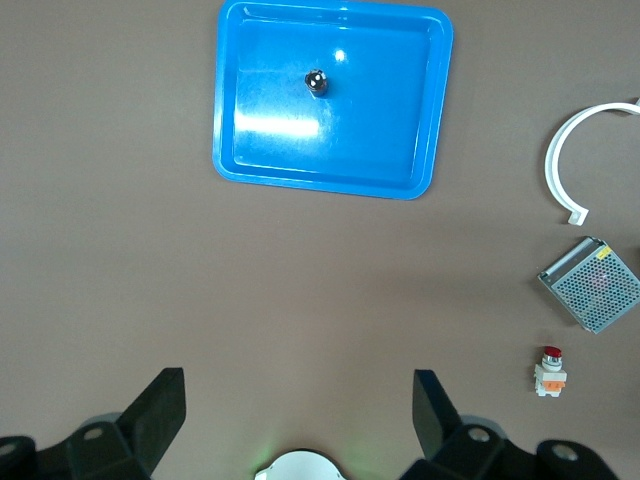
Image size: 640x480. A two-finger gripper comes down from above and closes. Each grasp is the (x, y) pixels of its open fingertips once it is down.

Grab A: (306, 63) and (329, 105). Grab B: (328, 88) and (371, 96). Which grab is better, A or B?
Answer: A

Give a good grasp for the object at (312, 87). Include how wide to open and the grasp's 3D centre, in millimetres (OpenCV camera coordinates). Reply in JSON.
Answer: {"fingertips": [[302, 92], [332, 77]], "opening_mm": 49, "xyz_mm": [-8, -233, 565]}

